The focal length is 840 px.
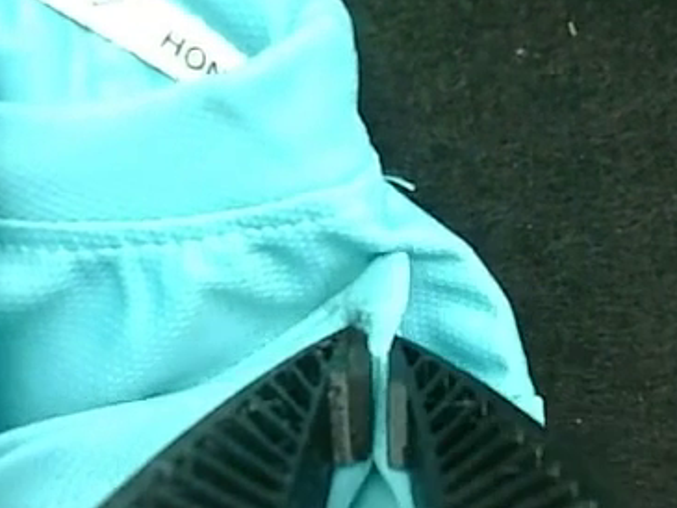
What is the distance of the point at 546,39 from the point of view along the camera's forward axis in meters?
0.136

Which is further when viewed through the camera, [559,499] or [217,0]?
[217,0]

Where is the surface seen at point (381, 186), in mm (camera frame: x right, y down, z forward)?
(7, -11, 134)

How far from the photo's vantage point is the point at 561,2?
134mm

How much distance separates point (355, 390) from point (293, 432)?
17 mm

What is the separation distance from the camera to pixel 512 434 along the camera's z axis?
0.106m

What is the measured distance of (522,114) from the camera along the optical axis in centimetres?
14.0

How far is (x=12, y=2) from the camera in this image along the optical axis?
0.417 ft

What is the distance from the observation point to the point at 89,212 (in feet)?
0.438

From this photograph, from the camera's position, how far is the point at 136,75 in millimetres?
129

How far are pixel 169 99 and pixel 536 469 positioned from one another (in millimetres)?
74

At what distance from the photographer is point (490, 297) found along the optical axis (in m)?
0.140

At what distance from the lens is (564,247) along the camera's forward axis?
5.83 inches

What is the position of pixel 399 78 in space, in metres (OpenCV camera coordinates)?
(0.010, -0.029, 0.138)

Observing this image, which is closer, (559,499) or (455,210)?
(559,499)

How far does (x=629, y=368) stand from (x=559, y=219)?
0.033m

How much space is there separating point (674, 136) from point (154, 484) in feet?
0.331

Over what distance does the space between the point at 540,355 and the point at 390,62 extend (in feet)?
0.199

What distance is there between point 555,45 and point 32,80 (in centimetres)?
8.2

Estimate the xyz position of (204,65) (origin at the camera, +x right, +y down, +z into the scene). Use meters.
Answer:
(-0.020, -0.028, 0.128)

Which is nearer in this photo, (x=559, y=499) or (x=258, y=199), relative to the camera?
(x=559, y=499)
